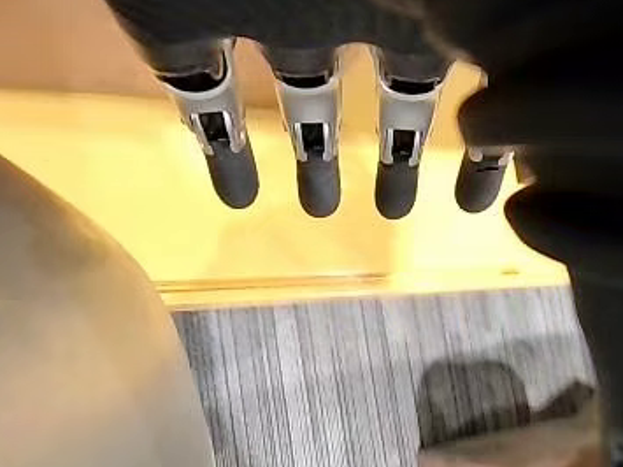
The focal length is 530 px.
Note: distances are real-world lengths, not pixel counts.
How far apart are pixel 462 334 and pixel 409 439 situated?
0.515ft

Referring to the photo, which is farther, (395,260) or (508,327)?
(508,327)

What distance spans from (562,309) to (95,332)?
775 mm

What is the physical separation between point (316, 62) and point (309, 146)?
0.050 metres

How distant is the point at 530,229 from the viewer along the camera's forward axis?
2.42 inches

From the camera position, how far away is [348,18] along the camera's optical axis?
0.083 meters

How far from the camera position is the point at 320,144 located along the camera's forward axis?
0.532 feet

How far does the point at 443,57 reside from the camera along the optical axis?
0.104 m

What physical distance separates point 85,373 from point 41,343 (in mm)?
11

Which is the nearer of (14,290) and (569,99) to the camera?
(569,99)

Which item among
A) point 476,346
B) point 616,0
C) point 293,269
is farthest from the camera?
point 476,346

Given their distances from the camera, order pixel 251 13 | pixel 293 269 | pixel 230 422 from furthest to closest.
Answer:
pixel 230 422 > pixel 293 269 > pixel 251 13

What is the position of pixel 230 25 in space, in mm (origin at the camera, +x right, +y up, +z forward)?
(-12, 33, 91)

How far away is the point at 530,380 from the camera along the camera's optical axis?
0.702m

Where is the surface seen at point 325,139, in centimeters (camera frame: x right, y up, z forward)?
(0.5, 2.8, 16.1)

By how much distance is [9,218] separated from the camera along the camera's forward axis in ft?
0.405

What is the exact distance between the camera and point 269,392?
1.875ft

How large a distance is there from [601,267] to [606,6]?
2.4cm

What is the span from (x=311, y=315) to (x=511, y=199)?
21.89 inches

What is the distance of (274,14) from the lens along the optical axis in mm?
84

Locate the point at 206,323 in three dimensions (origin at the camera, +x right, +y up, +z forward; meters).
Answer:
(-0.109, -0.096, 0.567)

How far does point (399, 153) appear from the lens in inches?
6.23

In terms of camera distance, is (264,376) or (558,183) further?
(264,376)
